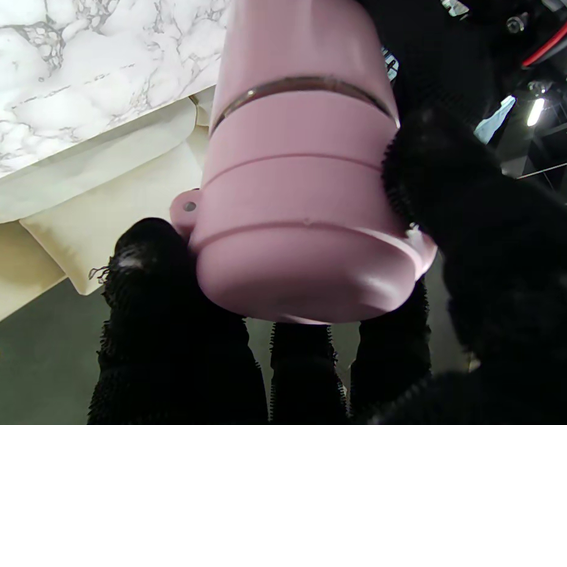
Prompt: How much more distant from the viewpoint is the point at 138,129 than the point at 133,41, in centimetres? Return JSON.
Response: {"value_cm": 31.4}

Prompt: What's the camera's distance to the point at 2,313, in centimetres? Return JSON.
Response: {"value_cm": 46.9}

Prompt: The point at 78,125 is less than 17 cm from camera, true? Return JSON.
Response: {"value": false}

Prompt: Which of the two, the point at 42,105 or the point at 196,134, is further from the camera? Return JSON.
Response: {"value": "point at 196,134"}

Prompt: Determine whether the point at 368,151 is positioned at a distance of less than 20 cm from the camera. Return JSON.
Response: {"value": true}

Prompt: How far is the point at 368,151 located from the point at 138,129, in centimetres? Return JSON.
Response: {"value_cm": 63.6}

